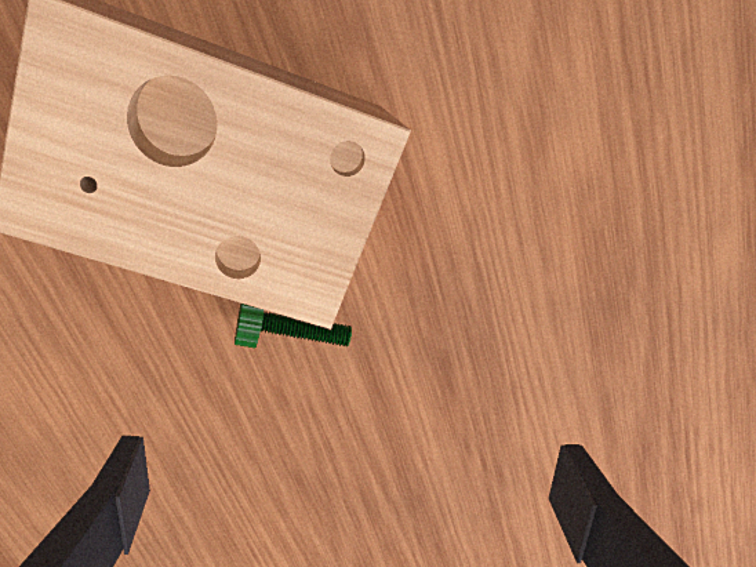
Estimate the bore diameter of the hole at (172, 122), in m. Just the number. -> 0.022
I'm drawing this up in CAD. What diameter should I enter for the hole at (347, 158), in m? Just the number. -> 0.009
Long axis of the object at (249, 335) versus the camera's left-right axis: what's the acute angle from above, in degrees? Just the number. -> 15
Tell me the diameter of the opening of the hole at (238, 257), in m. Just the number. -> 0.012
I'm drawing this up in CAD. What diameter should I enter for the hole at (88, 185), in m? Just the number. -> 0.004
